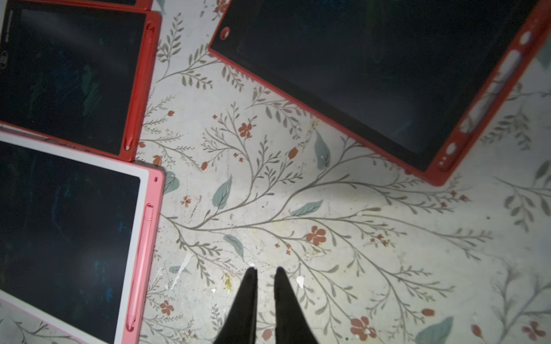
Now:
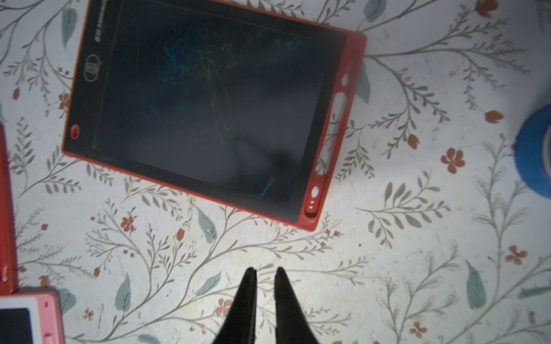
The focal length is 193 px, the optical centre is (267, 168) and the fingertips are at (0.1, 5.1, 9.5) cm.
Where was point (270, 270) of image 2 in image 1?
[375, 214]
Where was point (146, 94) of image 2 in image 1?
[301, 12]
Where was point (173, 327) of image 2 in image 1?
[259, 238]
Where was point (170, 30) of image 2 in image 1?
out of view
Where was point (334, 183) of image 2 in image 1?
[478, 145]
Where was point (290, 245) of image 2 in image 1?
[406, 195]
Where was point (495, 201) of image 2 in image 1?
out of view
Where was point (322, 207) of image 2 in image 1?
[456, 166]
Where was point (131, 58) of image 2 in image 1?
out of view
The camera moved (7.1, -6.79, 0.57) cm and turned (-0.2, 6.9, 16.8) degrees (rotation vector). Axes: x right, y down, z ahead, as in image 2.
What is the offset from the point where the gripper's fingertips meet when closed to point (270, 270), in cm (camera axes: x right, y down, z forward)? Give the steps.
In image 1: (375, 214)
Lens distortion: small
With the camera's turn undone = (375, 214) rotated by (0.2, -6.9, -16.8) degrees = (354, 183)
Shift in y = 183 - 270 = -87 px
Pixels from centre = 183 - 168 = 15 px
Depth = (focal length × move down - pixels from centre × move ahead) / shift = (193 × (-6.79) - 15 × 0.57) / (-87) = (-1310.47 - 8.55) / (-87) = -1319.02 / (-87) = 15.2 cm
Right of the camera ≈ 0.3 cm
Down from the camera ≈ 7.5 cm
Offset = (right, down, depth) - fingertips = (0.3, 7.5, 15.2) - (0.1, 5.1, 9.5) = (0.2, 2.4, 5.7) cm
Between the fingers? no
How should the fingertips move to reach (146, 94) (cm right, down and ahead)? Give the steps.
In image 1: (301, 12)
Lens distortion: small
With the camera's turn undone = (301, 12) rotated by (0.2, -6.9, -16.8) degrees = (231, 11)
Shift in x = 231 - 146 = 85 px
Pixels from centre = 231 - 267 = -36 px
Depth = (focal length × move right - pixels from centre × move ahead) / shift = (193 × 7.1 - (-36) × 0.57) / 85 = (1370.3 - (-20.52)) / 85 = 1390.82 / 85 = 16.4 cm
Right of the camera ≈ -10.2 cm
Down from the camera ≈ -5.9 cm
Offset = (right, down, depth) - fingertips = (-10.2, -5.9, 16.4) - (0.1, 5.1, 9.5) = (-10.3, -11.0, 6.9) cm
Between the fingers? no
